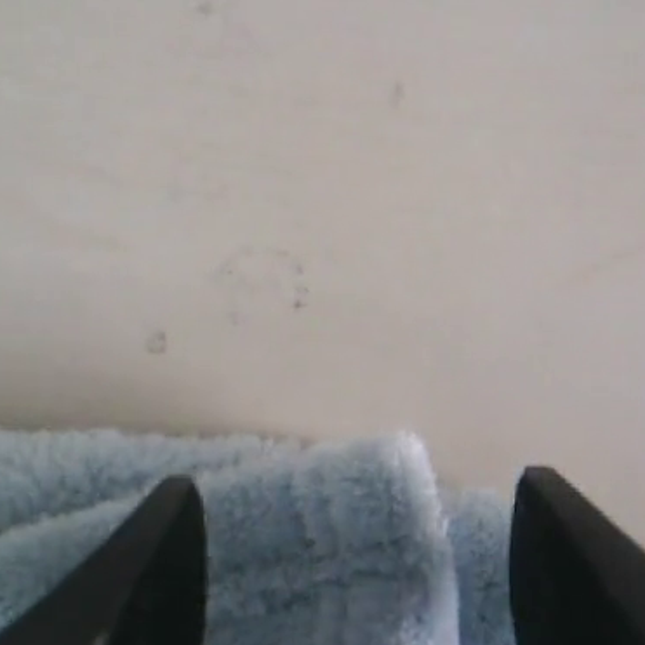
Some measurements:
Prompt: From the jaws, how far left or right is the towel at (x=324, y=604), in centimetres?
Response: left by 0.5 centimeters

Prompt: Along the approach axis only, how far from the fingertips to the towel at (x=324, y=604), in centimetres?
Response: 1.2 centimeters

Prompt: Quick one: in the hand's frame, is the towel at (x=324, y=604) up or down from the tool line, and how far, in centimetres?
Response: down by 2.1 centimeters

